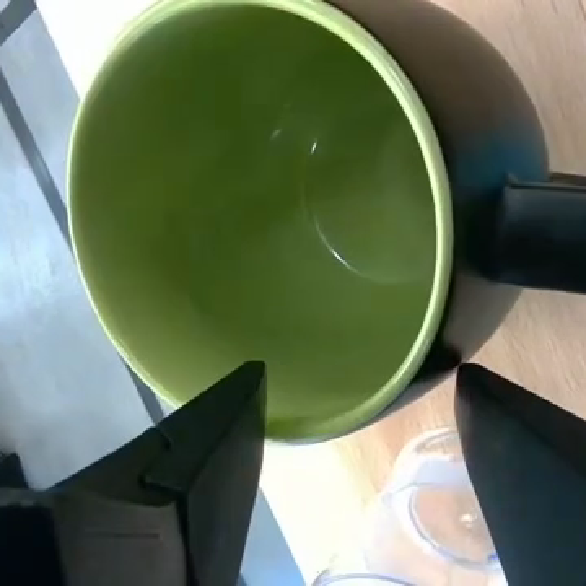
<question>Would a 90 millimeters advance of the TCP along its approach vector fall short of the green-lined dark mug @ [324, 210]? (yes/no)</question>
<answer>no</answer>
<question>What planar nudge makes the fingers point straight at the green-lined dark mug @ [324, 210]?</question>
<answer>Move 10 millimeters left and 26 millimeters up.</answer>
